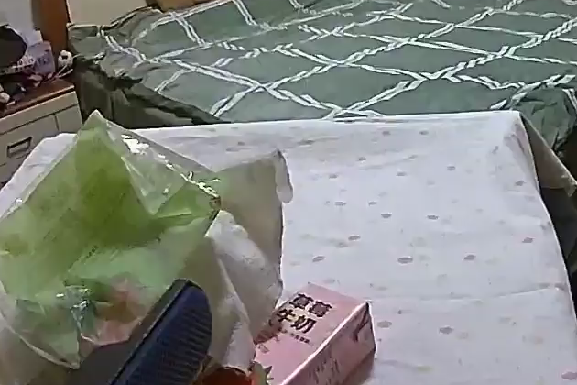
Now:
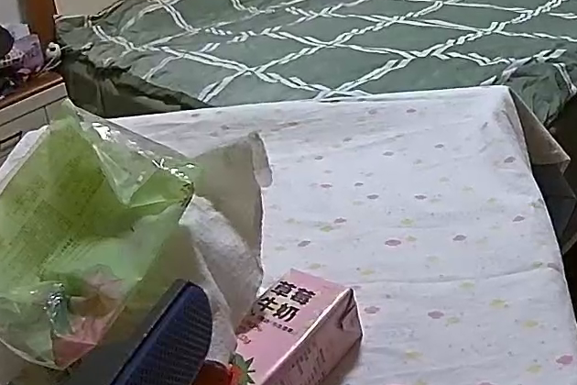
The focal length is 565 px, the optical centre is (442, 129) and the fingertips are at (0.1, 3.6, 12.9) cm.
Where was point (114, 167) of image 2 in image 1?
[141, 178]
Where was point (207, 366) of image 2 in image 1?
[225, 372]
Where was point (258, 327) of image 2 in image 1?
[276, 337]
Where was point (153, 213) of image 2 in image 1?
[180, 224]
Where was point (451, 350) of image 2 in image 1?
[461, 365]
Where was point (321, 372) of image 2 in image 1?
[335, 382]
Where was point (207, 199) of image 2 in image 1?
[229, 213]
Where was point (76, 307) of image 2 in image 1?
[101, 312]
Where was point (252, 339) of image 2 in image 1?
[270, 348]
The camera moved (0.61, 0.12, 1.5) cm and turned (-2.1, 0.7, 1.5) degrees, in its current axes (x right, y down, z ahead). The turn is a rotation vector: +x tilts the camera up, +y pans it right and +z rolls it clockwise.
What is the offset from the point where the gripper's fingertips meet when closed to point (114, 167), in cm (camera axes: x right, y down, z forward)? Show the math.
In image 1: (141, 178)
Lens distortion: too large to triangulate
Depth ≈ 27.2 cm
Right of the camera ≈ -18.0 cm
Down from the camera ≈ 2.1 cm
From the fingertips = (right, down, depth) − fingertips = (-18.0, 2.1, 27.2) − (0.1, 3.6, 12.9) = (-18.1, -1.5, 14.3) cm
If I closed now, would that point be between the fingertips? no
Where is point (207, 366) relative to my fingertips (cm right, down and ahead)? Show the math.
In image 1: (225, 372)
Lens distortion: too large to triangulate
Depth ≈ 25.3 cm
Right of the camera ≈ -12.0 cm
Down from the camera ≈ 12.1 cm
From the fingertips = (right, down, depth) − fingertips = (-12.0, 12.1, 25.3) − (0.1, 3.6, 12.9) = (-12.1, 8.5, 12.4) cm
If I closed now, would that point be between the fingertips? no
